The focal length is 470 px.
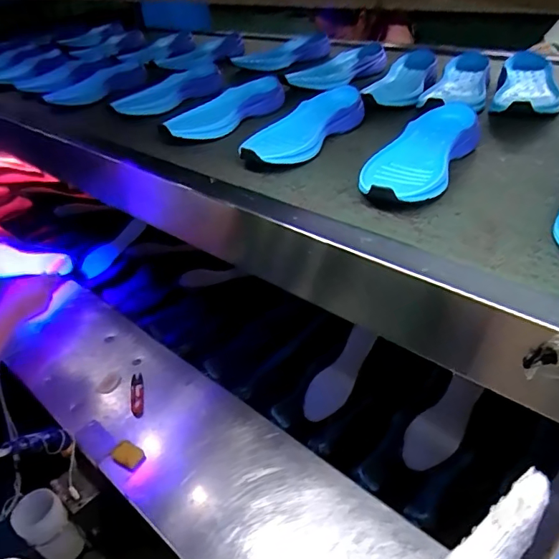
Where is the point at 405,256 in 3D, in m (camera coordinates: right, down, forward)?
(0.117, -0.022, 0.439)

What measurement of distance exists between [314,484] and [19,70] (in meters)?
1.332

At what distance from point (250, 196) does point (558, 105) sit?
479mm

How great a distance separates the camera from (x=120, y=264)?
1.319 metres

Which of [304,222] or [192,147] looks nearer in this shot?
[304,222]

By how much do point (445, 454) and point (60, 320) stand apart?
91.6 cm

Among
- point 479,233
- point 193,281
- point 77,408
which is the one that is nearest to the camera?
point 479,233

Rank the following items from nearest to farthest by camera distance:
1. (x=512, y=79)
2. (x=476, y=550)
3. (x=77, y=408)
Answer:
(x=476, y=550) < (x=512, y=79) < (x=77, y=408)

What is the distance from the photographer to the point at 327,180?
59.3cm

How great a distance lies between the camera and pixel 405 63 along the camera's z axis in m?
0.912

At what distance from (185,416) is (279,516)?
0.262m

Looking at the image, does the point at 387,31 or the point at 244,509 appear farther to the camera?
the point at 387,31

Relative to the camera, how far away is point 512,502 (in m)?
0.283

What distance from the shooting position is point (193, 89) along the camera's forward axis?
934 millimetres

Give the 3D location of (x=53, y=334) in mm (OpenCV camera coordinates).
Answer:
(-538, 131, 1120)

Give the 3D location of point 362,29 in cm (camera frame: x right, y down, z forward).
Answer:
(28.8, -87.1, 163.6)

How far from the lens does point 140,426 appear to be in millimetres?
853

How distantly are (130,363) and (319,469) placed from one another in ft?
1.508

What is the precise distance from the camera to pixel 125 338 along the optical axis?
1.044 m

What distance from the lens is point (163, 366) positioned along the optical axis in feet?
3.135

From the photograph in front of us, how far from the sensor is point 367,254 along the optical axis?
17.49 inches

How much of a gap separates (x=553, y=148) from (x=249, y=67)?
71.5 centimetres

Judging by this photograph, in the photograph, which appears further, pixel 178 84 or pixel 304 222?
pixel 178 84
